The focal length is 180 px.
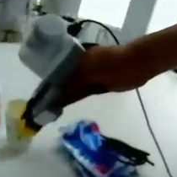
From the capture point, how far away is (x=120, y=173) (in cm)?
31.1

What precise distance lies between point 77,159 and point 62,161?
1.24 inches

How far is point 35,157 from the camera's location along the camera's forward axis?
0.32 metres

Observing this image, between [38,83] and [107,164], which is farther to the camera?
[38,83]

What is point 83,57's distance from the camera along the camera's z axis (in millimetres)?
230

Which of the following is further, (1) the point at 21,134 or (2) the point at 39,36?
(1) the point at 21,134

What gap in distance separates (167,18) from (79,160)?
10.085 feet

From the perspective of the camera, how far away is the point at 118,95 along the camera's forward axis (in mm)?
698

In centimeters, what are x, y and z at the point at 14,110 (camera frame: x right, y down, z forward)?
(-13.6, 3.8, 31.0)

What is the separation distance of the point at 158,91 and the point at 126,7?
122.86 inches

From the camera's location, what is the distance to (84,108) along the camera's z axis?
0.54 meters

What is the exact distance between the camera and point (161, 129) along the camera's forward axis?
0.55 m

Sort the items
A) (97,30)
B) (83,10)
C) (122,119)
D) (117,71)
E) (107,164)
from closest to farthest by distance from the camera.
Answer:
1. (117,71)
2. (107,164)
3. (122,119)
4. (97,30)
5. (83,10)

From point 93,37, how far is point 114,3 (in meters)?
1.09

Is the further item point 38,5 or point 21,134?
point 38,5

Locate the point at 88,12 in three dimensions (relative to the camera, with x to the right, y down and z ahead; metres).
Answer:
(0.030, -1.983, 4.392)

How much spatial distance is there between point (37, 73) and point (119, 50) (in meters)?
0.11

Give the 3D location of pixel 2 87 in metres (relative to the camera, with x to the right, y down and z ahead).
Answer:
(-0.269, -0.012, 0.524)

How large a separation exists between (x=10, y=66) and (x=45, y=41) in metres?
0.57

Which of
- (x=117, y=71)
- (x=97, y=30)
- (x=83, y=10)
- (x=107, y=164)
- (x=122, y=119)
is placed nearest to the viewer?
(x=117, y=71)

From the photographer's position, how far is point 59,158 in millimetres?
331

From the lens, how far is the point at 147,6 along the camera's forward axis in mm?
2972

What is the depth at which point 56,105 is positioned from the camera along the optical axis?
0.25 meters
